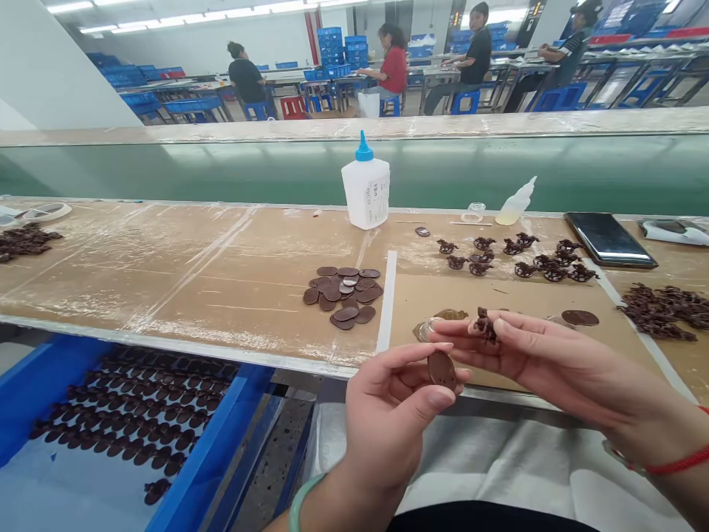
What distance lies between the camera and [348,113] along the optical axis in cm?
282.3

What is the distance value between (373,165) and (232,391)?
508 millimetres

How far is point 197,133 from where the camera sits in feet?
3.83

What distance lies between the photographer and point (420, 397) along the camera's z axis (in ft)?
0.50

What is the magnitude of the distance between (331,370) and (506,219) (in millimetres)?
456

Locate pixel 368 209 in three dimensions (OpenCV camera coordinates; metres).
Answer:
(0.025, -0.133, 0.415)

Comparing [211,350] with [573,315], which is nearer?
[573,315]

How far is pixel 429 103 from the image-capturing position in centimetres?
318.5

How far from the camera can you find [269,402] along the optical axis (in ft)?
1.45

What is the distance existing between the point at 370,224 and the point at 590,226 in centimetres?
39.8

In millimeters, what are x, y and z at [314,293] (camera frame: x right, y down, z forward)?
(-61, 56, 356)

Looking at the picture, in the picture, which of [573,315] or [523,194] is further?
[523,194]

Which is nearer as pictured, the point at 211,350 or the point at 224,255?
the point at 211,350

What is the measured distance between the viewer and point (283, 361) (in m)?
0.29

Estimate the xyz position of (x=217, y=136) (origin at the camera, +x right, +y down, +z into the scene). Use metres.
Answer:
(-0.655, -0.817, 1.125)

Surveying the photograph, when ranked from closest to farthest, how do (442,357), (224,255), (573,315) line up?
(442,357)
(573,315)
(224,255)

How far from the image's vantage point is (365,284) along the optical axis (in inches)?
14.14

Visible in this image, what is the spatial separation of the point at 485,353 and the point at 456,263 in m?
0.21

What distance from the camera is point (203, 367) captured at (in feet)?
1.65

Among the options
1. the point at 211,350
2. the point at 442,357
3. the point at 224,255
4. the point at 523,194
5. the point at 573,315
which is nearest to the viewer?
the point at 442,357

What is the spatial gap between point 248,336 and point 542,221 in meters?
0.58

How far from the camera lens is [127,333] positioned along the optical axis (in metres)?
0.34

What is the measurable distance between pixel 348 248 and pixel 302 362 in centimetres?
25.2
